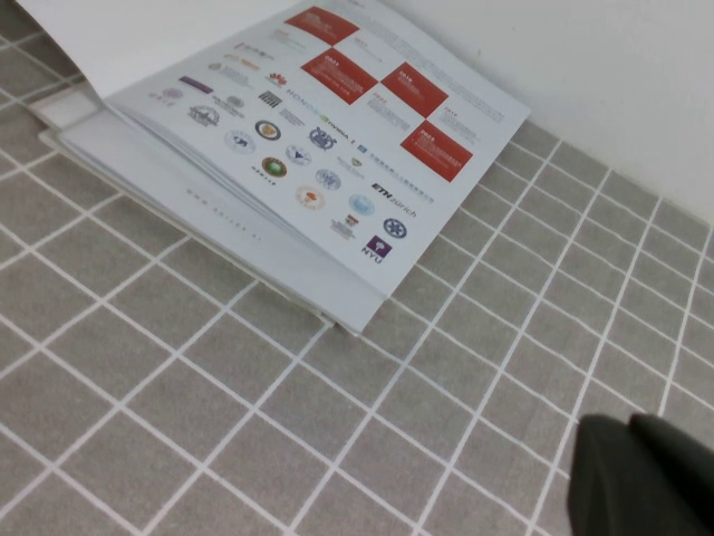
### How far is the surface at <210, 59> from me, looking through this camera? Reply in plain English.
About 46.6 cm.

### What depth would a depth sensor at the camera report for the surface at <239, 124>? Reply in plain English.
Estimated at 42.9 cm.

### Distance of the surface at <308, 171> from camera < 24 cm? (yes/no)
No

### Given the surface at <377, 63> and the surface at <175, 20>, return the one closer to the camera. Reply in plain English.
It's the surface at <175, 20>.

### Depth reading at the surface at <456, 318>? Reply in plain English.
41.6 cm or so.

